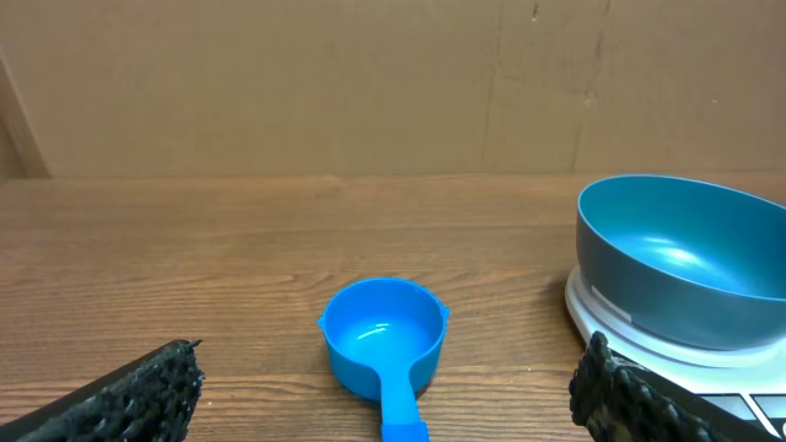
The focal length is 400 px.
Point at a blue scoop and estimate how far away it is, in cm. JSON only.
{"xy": [383, 321], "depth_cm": 33.1}
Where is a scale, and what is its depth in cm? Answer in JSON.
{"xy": [735, 378], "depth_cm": 27.0}
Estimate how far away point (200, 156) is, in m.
0.593
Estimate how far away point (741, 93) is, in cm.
58.5
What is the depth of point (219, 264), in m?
0.413
